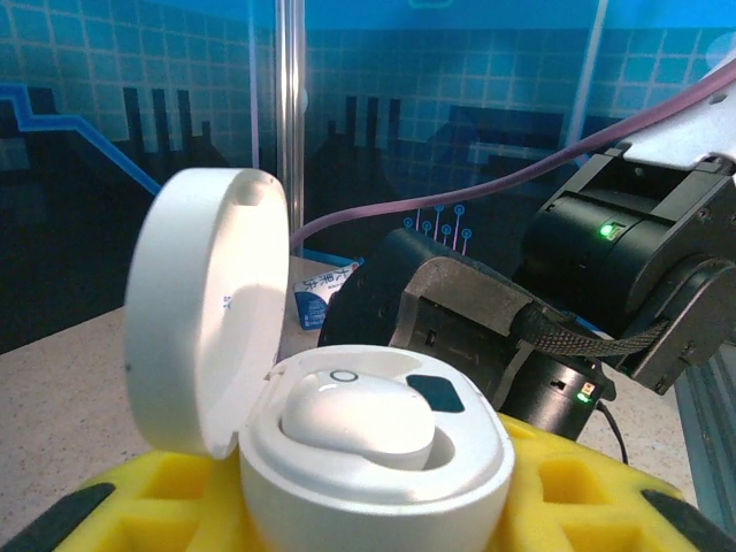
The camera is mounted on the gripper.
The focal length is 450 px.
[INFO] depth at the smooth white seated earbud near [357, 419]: 2 in
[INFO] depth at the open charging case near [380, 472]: 2 in
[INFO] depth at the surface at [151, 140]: 25 in
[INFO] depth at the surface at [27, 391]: 18 in
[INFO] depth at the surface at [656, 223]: 7 in
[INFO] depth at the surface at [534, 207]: 28 in
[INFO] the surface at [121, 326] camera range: 23 in
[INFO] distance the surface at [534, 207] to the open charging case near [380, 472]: 28 in
